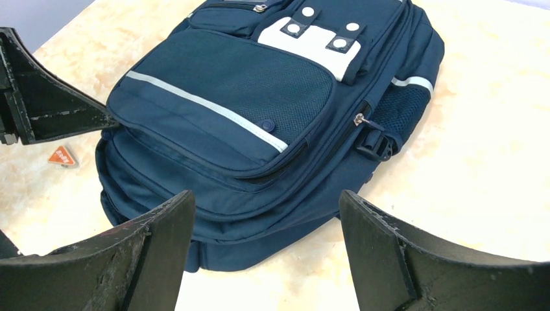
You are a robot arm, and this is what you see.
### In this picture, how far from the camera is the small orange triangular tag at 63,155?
43.3cm

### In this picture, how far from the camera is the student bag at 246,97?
27.2cm

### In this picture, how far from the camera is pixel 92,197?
39.9cm

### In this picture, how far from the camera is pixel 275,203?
24.9cm

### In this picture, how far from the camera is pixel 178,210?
11.9cm

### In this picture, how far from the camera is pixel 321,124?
25.9cm

